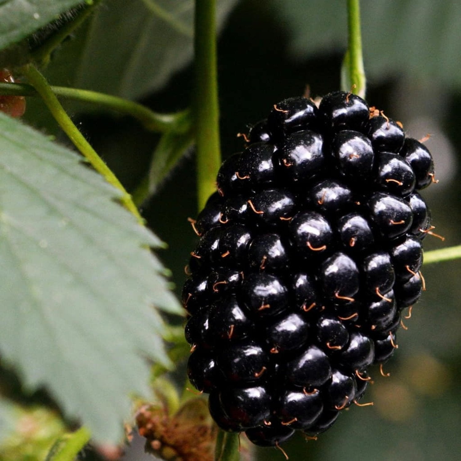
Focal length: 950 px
**Question:** At what distance from the camera does the green stem at (77,134) appear?
**Answer:** The camera is 8.0 cm from the green stem at (77,134).

**Question:** At what distance from the camera does the blackberry appear?
**Answer:** The camera is 7.6 cm from the blackberry.

**Question:** At what distance from the camera does point (352,277) appear?
**Answer:** The camera is 7.5 cm from point (352,277).

**Question:** At what distance from the camera does the green leaf at (170,152) appear?
**Answer:** The camera is 9.6 cm from the green leaf at (170,152).

**Question:** At what distance from the camera does point (270,361) appear?
**Answer:** The camera is 7.5 cm from point (270,361).

**Question:** At what distance from the camera does point (105,293) appear?
**Answer:** The camera is 6.0 cm from point (105,293).

**Question:** please estimate depth for point (74,15)
**Answer:** The camera is 8.2 cm from point (74,15).

